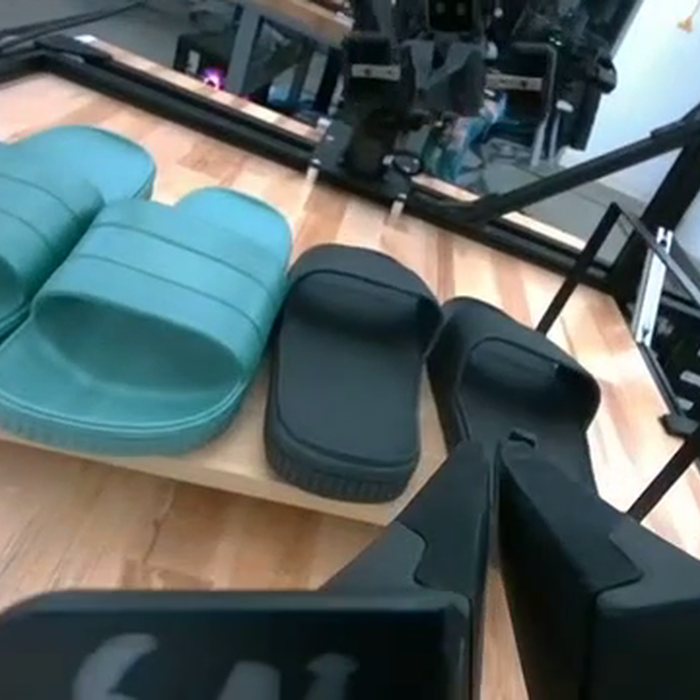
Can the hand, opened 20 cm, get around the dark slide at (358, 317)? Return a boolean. true
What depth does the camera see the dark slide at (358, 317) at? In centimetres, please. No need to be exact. ~38 cm
